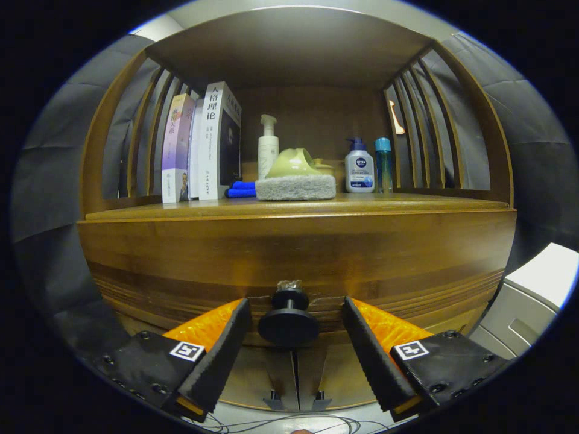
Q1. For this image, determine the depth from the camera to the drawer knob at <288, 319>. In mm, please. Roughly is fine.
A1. 109mm

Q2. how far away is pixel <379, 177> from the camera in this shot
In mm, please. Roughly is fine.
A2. 403mm

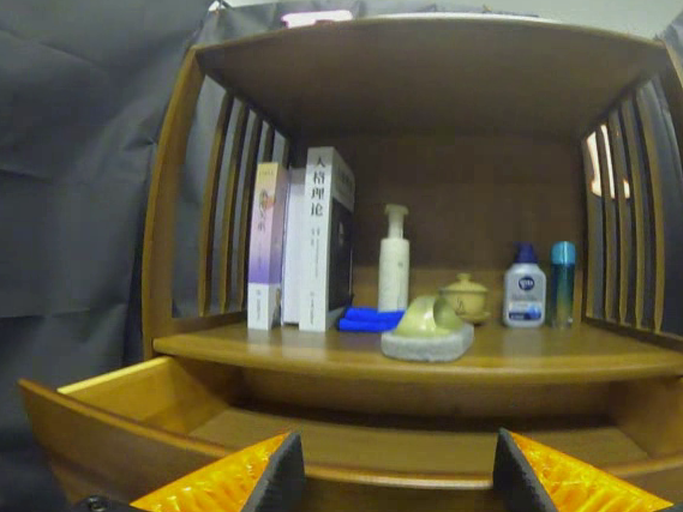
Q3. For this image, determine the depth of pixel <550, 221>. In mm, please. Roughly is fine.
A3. 607mm

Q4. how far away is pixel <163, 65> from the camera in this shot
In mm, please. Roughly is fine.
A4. 1100mm

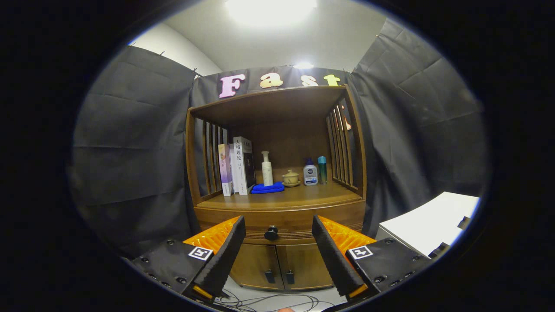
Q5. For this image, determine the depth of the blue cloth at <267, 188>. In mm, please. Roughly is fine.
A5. 579mm

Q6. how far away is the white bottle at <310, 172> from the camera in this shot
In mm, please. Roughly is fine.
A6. 632mm

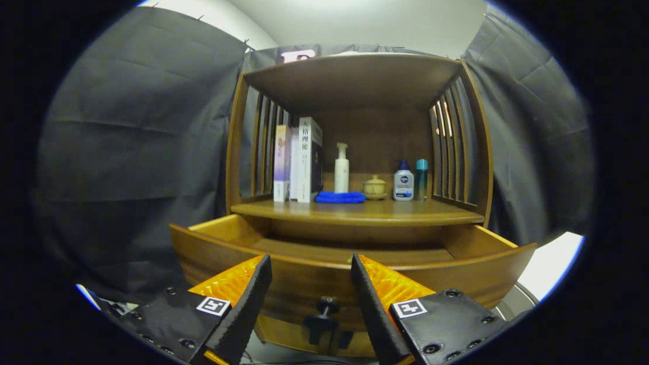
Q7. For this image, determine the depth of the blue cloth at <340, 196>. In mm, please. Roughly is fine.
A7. 529mm

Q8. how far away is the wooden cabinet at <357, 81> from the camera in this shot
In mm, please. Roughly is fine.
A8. 457mm

